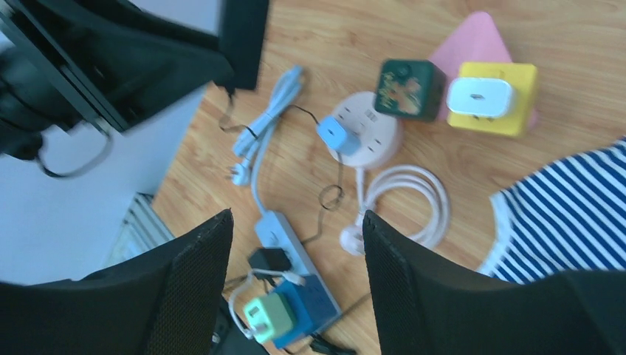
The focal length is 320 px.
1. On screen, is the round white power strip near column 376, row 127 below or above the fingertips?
Above.
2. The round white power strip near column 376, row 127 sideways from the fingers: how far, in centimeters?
Right by 8.9 centimeters.
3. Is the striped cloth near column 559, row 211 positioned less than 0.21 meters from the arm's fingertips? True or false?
False.
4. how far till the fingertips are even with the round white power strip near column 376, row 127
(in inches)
Approx. 8.8 inches.
